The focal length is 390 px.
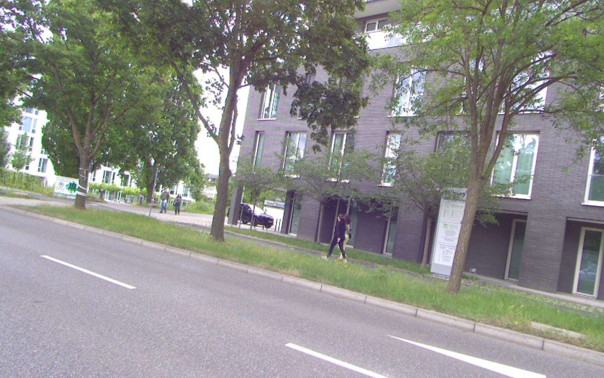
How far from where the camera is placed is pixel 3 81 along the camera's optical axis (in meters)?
19.0

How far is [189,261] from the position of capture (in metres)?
9.71

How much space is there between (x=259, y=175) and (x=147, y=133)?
17.5 m

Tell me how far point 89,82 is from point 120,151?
15834 millimetres

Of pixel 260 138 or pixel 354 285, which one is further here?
pixel 260 138

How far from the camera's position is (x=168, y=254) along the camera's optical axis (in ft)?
33.4

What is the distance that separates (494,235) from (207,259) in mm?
13352

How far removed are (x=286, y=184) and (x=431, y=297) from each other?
11.2m

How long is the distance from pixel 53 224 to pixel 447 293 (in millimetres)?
12804

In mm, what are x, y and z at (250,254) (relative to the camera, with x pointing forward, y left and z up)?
(10388, 1350, -1648)

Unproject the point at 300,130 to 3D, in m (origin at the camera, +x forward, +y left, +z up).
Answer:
(23.90, 0.07, 3.33)

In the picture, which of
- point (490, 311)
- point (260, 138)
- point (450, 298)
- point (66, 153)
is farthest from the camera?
point (66, 153)

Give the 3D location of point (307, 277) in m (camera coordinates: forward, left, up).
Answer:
(8.34, -0.13, -1.82)

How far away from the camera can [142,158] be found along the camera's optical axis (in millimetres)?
38389

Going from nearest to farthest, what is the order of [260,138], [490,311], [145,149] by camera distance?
[490,311] → [260,138] → [145,149]

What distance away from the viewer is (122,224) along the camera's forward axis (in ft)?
48.0

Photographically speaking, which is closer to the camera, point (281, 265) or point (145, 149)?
point (281, 265)

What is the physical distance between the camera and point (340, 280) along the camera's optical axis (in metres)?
8.03

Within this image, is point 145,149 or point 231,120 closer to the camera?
point 231,120

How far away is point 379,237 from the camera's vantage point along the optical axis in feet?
68.8

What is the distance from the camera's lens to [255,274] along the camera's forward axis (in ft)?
28.9

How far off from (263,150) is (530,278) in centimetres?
1683

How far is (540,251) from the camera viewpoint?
14777 mm
